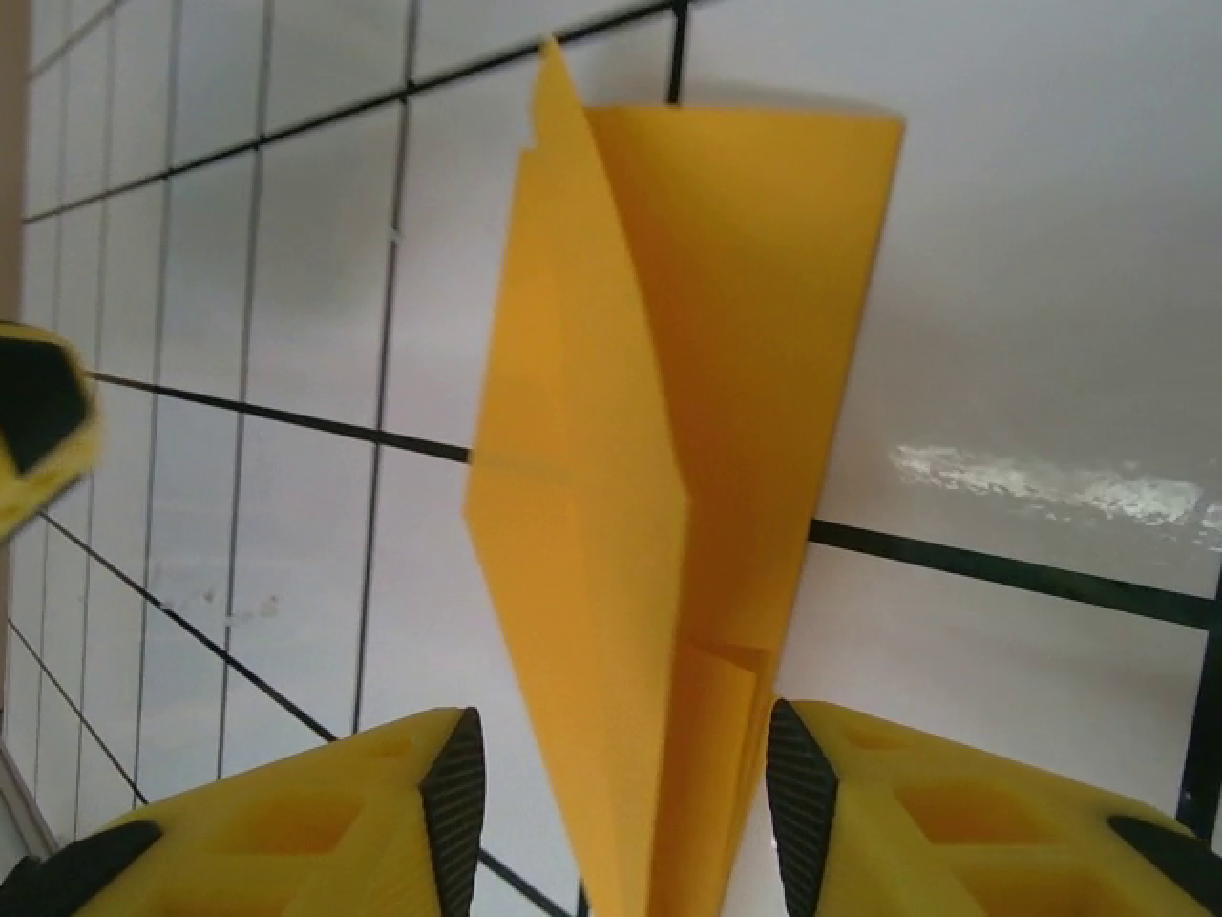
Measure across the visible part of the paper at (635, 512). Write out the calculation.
Real size ≈ 15.4 cm
Edge pixels: (569, 829), (719, 111)
Apparent size = √((719 − 569)² + (829 − 111)²) = 734 px
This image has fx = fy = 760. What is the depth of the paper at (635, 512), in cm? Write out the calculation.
Depth = focal length × real size ÷ apparent size = 760 × 15.4 ÷ 734 = 15.9 cm
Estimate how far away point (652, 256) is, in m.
0.152
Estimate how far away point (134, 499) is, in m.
0.376
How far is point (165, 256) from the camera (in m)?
0.349
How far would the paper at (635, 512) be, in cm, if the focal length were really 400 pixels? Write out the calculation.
Depth = focal length × real size ÷ apparent size = 400 × 15.4 ÷ 734 = 8.4 cm
